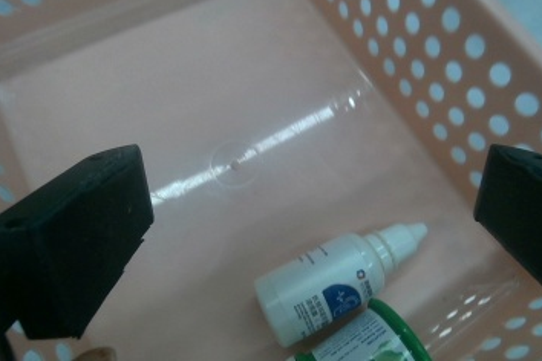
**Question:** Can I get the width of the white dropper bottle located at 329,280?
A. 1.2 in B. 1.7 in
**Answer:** A.

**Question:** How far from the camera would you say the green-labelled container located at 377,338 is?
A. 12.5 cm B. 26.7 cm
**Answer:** A.

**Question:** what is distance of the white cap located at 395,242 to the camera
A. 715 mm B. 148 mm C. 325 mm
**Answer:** B.

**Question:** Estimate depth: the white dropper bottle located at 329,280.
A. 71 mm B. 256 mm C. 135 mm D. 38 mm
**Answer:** C.

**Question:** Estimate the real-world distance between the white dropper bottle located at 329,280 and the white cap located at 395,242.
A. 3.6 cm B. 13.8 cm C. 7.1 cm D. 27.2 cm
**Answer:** A.

